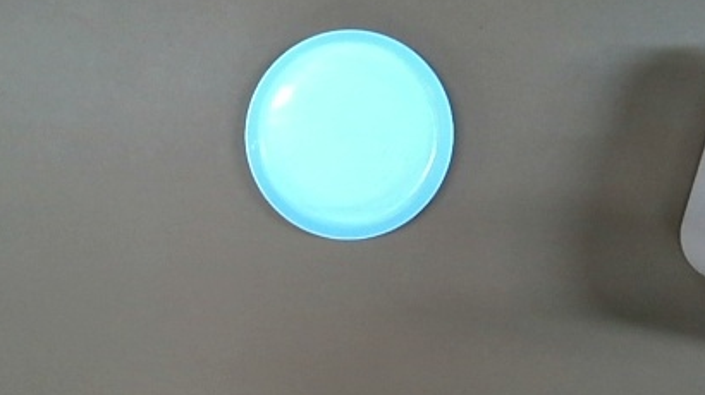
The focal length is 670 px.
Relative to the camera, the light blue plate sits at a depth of 61cm.
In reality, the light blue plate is 19cm wide.
